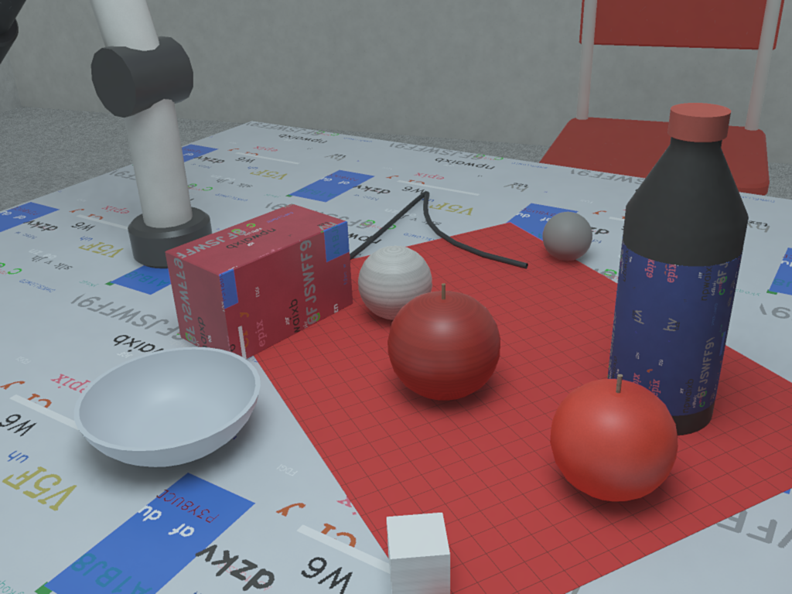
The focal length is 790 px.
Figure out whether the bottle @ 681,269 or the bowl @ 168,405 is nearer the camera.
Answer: the bottle
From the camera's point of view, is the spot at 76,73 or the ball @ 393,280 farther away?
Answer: the spot at 76,73
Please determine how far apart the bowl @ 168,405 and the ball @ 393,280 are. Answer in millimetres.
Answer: 180 millimeters
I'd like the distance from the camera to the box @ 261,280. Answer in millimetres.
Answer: 554 millimeters
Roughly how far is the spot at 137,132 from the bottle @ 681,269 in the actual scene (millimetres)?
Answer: 461 millimeters
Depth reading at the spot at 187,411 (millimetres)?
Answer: 506 millimeters
